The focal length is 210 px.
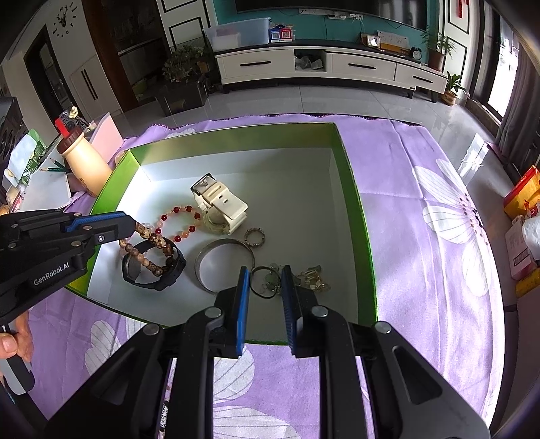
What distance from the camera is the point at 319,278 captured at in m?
0.171

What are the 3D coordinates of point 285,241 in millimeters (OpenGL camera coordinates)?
(19, -21, -208)

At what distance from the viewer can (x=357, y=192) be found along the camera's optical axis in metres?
0.141

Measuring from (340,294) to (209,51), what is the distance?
1.855 meters

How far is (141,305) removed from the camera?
183mm

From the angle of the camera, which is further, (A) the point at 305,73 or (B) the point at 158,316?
(A) the point at 305,73

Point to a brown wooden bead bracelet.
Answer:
(149, 248)

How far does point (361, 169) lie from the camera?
25.5 centimetres

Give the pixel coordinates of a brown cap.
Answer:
(70, 140)

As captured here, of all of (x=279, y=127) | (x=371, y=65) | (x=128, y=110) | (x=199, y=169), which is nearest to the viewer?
(x=279, y=127)

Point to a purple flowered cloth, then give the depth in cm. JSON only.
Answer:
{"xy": [439, 236], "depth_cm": 18.4}

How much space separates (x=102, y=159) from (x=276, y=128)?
0.336 m

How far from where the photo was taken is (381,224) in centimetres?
20.6

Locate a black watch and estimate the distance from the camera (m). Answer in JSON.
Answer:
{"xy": [169, 275], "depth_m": 0.185}

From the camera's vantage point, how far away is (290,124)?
0.672 ft

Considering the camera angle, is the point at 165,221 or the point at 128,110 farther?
the point at 128,110

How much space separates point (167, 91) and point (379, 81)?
1704 millimetres

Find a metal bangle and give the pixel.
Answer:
[224,267]

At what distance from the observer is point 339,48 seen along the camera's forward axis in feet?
3.527

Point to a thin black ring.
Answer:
[267, 282]

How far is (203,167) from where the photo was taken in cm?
26.4

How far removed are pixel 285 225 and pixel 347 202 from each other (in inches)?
2.84

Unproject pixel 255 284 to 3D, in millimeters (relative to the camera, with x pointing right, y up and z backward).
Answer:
(-10, -60, -187)
